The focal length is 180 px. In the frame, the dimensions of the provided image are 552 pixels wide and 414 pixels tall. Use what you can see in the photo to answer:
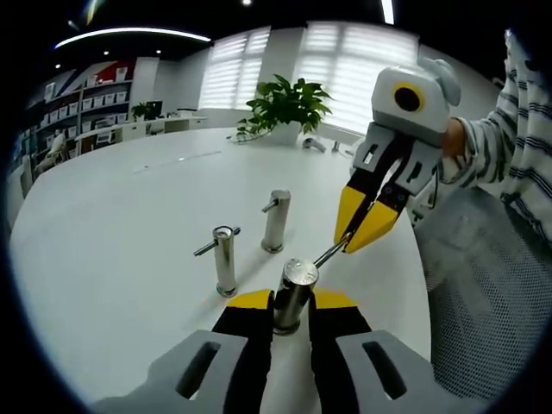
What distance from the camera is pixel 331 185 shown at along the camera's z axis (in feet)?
1.446

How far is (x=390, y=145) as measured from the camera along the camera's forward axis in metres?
0.146

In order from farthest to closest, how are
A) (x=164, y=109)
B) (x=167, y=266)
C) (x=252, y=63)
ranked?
(x=164, y=109)
(x=252, y=63)
(x=167, y=266)

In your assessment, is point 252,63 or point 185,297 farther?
point 252,63

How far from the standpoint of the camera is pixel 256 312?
8.0cm

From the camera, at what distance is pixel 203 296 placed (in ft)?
0.423

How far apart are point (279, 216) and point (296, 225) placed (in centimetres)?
8.0

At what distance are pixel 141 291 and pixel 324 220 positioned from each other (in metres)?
0.259

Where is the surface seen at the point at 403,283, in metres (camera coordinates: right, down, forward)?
(0.142, 0.089, 0.180)

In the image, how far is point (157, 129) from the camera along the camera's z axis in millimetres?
3291

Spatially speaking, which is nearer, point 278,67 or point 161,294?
point 161,294

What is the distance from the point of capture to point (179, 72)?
3284 mm

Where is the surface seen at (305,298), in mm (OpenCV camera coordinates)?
(11, 53, 101)

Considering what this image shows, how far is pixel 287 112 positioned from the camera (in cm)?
74.8

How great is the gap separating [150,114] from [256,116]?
9.917ft

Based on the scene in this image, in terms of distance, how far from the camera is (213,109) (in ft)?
10.411

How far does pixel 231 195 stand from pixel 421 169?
270mm
